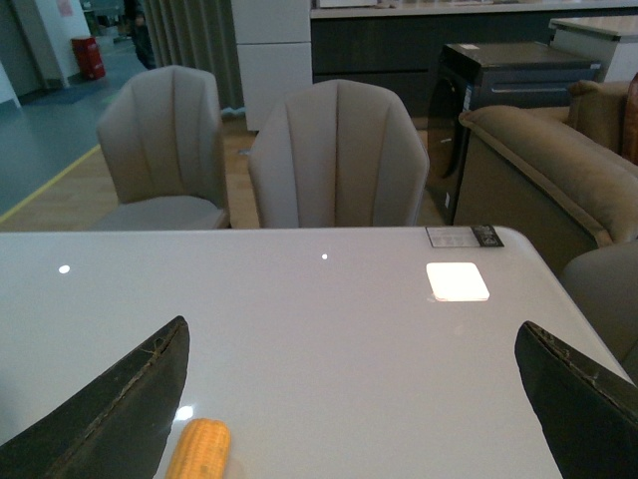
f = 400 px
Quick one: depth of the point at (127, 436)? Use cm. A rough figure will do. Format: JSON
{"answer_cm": 7}

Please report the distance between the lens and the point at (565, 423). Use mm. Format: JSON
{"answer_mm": 82}

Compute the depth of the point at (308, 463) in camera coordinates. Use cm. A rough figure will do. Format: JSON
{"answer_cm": 41}

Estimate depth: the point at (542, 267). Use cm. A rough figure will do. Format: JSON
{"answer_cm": 72}

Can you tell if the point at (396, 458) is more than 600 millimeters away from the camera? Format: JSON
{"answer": false}

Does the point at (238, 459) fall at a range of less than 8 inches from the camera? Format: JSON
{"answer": false}

